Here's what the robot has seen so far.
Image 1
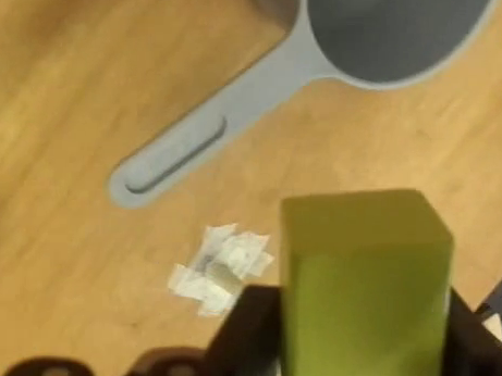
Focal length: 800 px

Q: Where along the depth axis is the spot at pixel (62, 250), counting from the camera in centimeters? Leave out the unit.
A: 33.5
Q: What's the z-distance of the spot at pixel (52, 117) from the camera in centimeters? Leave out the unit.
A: 30.8
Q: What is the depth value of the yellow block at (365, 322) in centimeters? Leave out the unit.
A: 13.9
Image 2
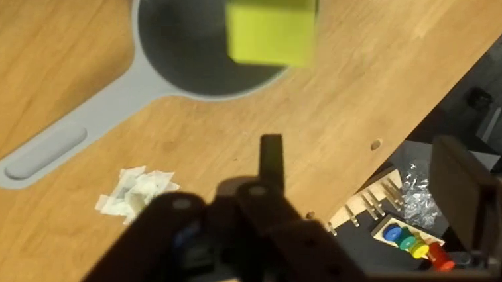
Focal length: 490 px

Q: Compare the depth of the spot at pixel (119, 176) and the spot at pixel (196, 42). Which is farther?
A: spot at pixel (119, 176)
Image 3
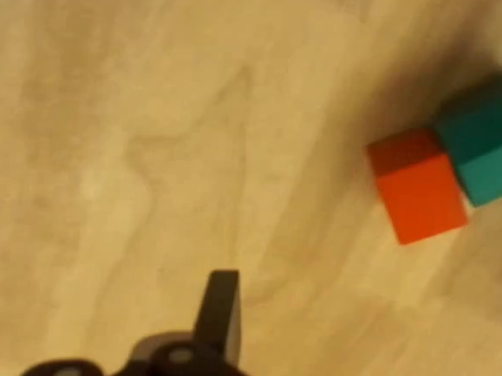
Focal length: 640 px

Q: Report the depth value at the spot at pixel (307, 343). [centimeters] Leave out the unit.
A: 30.7
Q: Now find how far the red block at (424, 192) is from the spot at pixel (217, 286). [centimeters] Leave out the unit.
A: 11.6
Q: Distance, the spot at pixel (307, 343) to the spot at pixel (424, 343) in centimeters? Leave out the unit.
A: 5.7
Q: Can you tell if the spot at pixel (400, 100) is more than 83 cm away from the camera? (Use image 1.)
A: no
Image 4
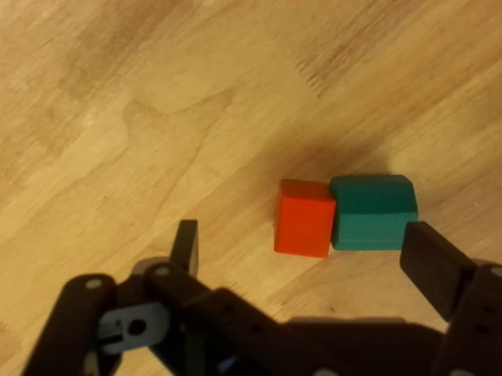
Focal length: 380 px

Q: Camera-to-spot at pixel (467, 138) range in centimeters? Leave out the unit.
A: 21.4
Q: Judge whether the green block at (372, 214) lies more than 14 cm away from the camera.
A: yes
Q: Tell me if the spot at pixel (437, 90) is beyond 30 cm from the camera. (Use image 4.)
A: no
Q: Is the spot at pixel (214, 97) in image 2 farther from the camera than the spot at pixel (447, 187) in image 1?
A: no
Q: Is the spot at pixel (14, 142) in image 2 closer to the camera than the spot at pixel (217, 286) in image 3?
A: no
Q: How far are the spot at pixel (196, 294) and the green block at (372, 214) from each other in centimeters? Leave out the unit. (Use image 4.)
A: 11.8
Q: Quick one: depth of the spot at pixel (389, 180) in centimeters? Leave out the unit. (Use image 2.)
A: 81.9
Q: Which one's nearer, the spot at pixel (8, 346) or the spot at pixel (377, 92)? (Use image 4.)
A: spot at pixel (377, 92)
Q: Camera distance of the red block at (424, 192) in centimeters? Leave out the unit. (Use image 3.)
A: 23.3
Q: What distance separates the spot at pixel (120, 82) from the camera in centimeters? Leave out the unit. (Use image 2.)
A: 20.9
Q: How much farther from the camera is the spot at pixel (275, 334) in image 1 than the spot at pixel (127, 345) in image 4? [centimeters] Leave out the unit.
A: 3.7
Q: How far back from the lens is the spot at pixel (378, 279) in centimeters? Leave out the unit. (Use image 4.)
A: 24.2
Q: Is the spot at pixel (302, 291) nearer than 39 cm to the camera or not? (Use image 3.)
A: yes
